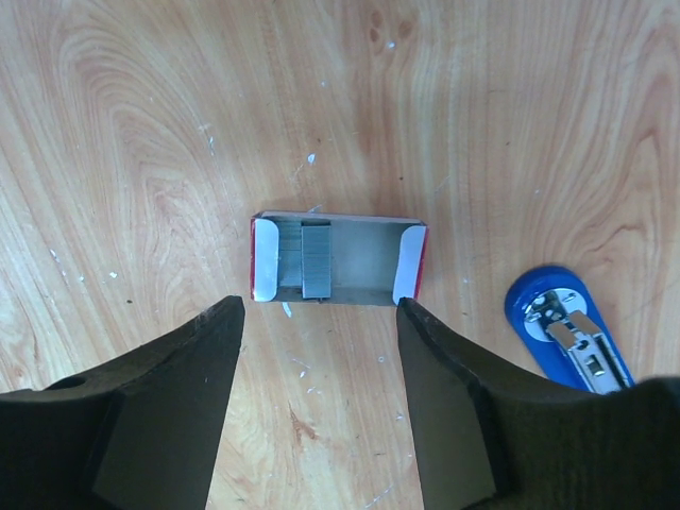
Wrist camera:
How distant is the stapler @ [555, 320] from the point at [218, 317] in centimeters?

around 14.9cm

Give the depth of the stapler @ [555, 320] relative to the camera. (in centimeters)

around 18.6cm

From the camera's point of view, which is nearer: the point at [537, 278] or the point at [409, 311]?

the point at [409, 311]

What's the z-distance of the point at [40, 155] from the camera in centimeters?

around 16.3cm

